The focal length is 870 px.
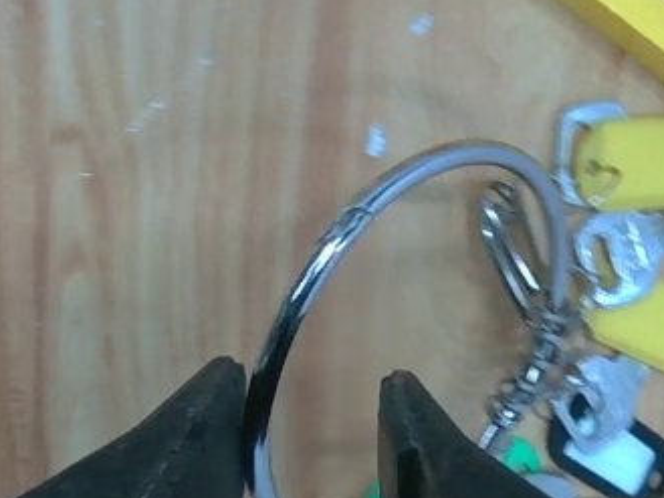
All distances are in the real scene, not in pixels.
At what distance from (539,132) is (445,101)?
0.085ft

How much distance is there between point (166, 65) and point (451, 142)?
6.4 cm

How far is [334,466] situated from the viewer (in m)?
0.201

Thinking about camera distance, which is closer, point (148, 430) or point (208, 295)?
point (148, 430)

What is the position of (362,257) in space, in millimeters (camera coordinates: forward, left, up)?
(192, -7, -2)

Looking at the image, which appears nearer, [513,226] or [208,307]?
[208,307]

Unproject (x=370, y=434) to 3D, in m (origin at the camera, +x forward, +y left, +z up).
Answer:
(0.203, -0.009, -0.044)

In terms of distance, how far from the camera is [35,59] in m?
0.160

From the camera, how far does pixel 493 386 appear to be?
0.696 ft

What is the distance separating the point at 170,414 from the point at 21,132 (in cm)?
7.1

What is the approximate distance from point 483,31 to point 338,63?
0.114 feet

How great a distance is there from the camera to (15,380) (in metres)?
0.171

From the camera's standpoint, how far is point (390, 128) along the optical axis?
18.8 cm

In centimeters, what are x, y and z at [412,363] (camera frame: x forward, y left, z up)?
(20.3, -1.9, -2.7)

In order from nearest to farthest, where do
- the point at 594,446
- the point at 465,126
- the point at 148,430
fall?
the point at 148,430, the point at 465,126, the point at 594,446

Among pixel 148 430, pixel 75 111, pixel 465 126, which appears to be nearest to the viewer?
pixel 148 430

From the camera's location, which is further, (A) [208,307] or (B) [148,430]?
(A) [208,307]

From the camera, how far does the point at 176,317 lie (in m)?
0.180

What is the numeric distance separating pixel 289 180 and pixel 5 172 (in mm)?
56

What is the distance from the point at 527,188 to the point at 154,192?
0.087 m

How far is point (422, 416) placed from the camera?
0.115m

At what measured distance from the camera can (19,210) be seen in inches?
6.48

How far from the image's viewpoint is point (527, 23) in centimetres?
19.4
